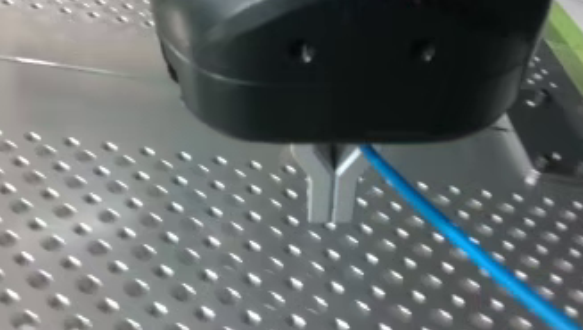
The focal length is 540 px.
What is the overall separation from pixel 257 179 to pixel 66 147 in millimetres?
104

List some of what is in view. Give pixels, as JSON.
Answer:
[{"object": "blue cable", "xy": [478, 261]}]

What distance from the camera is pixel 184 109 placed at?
336 millimetres

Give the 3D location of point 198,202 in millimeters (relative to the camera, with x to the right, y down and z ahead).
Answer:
(-48, 19, 281)

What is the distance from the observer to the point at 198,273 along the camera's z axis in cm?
24.8

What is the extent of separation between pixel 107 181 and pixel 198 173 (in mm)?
47

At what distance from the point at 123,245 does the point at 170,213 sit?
0.096 ft

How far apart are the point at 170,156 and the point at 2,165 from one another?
0.083 m

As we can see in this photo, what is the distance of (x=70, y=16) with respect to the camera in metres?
0.391

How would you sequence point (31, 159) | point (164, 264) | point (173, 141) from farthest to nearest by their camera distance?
point (173, 141), point (31, 159), point (164, 264)

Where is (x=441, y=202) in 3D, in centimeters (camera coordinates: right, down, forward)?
(8.7, 2.2, 31.5)

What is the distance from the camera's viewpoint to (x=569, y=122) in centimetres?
40.6

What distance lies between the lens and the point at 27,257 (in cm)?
24.0

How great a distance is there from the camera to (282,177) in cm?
30.6

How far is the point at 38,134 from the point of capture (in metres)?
0.297

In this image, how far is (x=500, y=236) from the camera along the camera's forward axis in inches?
11.87

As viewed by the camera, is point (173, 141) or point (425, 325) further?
point (173, 141)

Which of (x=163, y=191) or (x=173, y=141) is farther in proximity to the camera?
(x=173, y=141)
